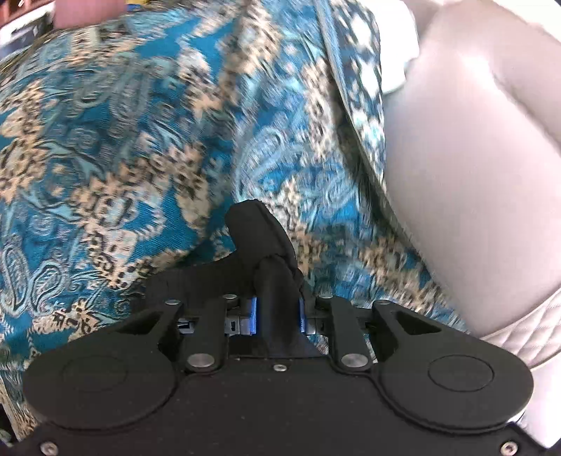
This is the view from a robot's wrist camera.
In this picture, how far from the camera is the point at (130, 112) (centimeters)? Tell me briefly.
About 17 centimetres.
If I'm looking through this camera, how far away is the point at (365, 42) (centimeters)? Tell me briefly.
21 centimetres from the camera.
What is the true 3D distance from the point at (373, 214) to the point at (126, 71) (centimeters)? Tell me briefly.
Approximately 31 centimetres.
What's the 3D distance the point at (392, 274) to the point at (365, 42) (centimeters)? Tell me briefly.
25 centimetres
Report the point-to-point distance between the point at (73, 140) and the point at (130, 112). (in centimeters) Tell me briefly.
5 centimetres
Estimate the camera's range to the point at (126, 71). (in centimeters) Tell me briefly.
Roughly 17 centimetres from the viewpoint.
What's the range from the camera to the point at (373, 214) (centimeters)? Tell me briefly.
Roughly 31 centimetres.
